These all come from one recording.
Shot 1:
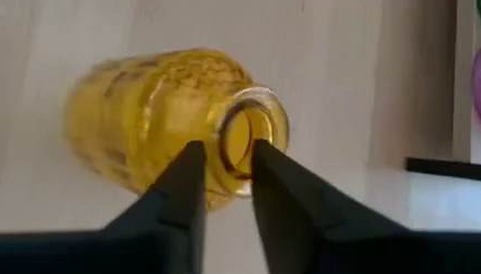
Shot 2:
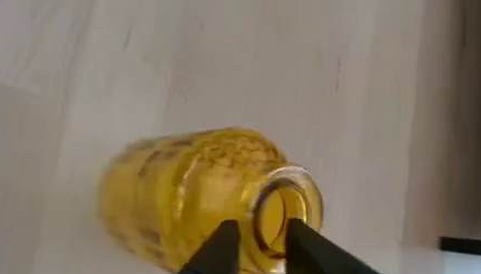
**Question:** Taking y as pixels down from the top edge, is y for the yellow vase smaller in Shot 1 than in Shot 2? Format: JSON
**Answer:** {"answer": "yes"}

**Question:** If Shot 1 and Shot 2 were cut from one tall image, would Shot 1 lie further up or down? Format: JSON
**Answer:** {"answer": "down"}

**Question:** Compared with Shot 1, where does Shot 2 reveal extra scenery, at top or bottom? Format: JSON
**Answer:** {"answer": "top"}

